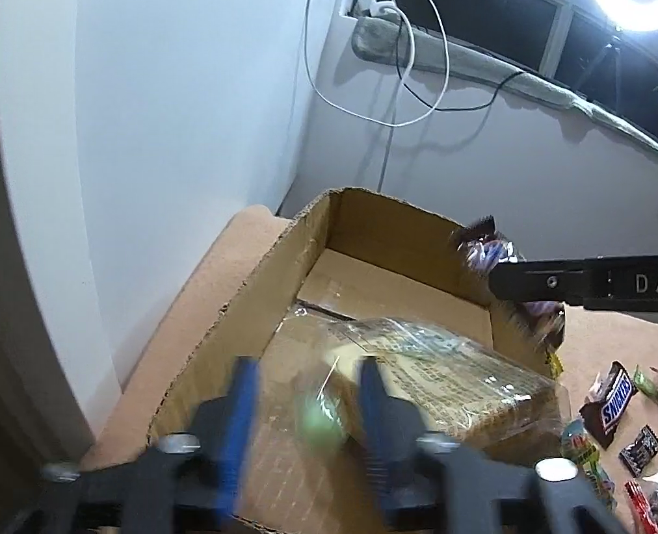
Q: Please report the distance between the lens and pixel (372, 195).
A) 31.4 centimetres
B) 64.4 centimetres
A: A
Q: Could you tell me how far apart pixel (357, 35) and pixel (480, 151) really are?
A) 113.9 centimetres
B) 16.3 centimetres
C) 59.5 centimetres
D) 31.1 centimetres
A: D
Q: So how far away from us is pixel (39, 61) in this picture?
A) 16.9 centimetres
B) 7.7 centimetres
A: B
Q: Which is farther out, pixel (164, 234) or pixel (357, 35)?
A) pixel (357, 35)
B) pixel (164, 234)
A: A
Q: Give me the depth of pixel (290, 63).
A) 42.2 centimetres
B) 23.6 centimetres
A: A
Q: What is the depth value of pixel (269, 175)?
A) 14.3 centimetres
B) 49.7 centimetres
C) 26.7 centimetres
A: B
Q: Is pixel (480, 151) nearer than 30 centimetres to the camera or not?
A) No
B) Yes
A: A
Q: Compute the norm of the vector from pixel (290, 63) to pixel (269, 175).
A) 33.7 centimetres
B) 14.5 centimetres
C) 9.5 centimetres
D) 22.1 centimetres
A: B
